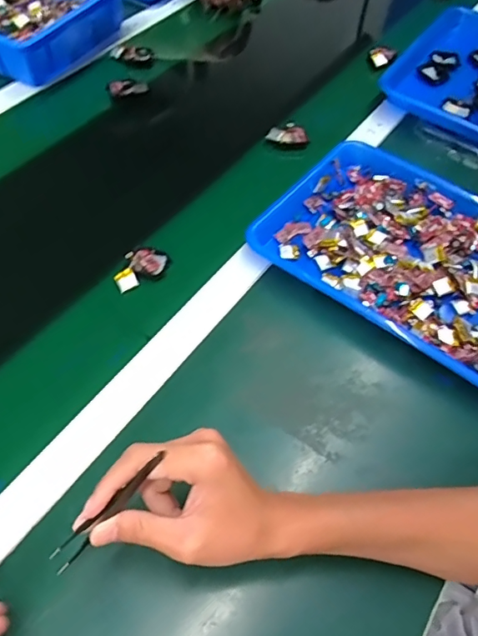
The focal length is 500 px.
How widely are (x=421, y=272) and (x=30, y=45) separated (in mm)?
598

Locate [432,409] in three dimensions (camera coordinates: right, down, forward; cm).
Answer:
(18.9, 9.1, 47.8)

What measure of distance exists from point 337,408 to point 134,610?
9.70 inches

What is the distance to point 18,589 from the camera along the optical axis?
35.6 centimetres

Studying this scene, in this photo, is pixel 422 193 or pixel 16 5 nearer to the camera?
pixel 422 193

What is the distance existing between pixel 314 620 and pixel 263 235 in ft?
1.253

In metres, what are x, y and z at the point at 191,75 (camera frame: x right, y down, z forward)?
(-0.199, -1.013, 2.249)

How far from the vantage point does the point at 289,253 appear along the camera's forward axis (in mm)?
570

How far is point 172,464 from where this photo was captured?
306 millimetres

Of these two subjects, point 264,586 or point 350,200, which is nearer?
point 264,586

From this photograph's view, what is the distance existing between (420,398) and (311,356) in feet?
0.376

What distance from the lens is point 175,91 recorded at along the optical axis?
7.550 feet

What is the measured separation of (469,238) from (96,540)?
0.490 metres

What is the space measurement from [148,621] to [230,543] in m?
0.111

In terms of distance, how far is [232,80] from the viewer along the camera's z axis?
2.157 metres

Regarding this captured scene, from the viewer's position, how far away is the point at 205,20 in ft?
3.088

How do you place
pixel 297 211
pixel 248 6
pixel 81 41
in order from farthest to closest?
pixel 248 6 > pixel 81 41 > pixel 297 211

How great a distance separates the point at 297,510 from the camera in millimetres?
341

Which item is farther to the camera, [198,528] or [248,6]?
[248,6]

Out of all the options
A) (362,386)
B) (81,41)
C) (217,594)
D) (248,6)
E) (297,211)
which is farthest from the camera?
(248,6)

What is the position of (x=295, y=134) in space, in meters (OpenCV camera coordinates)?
(0.078, -0.246, 0.714)

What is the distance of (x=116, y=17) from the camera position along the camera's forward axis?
857 millimetres

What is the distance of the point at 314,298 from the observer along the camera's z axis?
0.528 m
